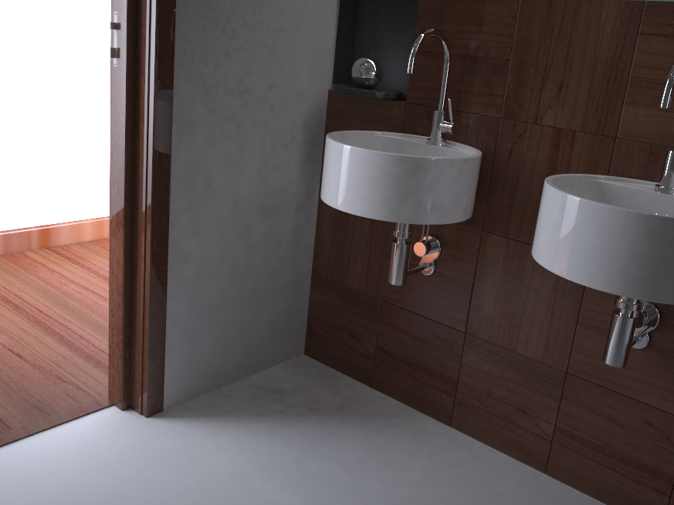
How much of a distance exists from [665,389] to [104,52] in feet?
9.30

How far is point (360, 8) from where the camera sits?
2229 millimetres

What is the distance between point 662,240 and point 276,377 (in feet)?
4.63

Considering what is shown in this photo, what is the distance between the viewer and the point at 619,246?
1.28 meters

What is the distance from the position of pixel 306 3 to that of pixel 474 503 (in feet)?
4.90

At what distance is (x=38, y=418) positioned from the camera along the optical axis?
6.42 feet

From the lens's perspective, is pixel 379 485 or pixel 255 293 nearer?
pixel 379 485

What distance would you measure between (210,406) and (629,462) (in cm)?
119

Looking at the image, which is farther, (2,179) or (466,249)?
(2,179)

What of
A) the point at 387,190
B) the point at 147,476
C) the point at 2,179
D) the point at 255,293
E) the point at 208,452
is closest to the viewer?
the point at 387,190

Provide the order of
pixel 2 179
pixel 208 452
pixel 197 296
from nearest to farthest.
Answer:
pixel 208 452
pixel 197 296
pixel 2 179

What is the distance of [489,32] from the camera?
71.6 inches

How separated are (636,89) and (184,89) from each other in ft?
3.71

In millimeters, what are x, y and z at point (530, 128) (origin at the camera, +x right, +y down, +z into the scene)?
(511, -327, 1789)

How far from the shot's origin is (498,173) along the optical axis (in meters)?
1.87

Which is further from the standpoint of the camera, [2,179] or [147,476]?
[2,179]

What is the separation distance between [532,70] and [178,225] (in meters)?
1.04

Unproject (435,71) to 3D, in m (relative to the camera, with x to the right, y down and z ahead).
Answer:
(0.28, -0.52, 1.95)

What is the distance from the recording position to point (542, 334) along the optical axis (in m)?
1.87

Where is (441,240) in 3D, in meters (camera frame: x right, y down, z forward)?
(0.31, -0.04, 2.03)

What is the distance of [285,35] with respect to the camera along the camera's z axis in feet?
6.62

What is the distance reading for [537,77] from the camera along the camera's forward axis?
175 cm

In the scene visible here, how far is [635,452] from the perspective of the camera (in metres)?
1.75
